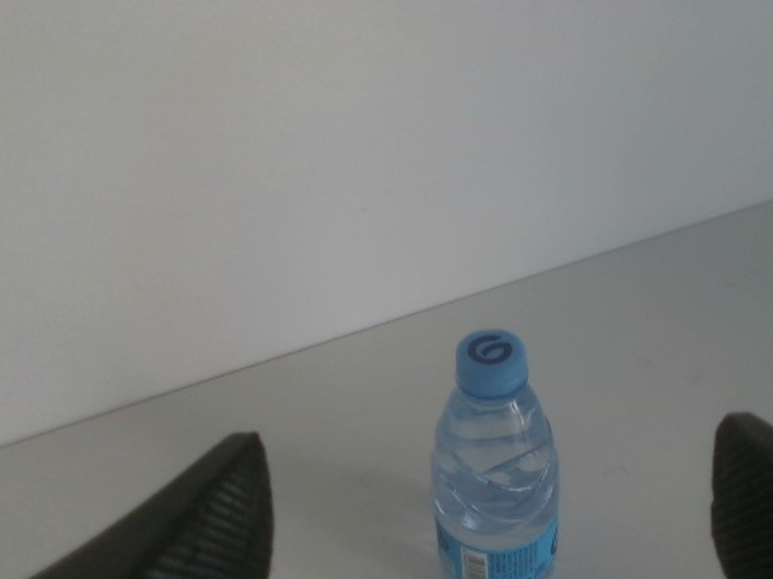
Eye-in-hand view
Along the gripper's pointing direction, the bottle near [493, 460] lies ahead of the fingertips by 7.0in.
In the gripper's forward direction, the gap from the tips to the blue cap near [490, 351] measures 7.5in.
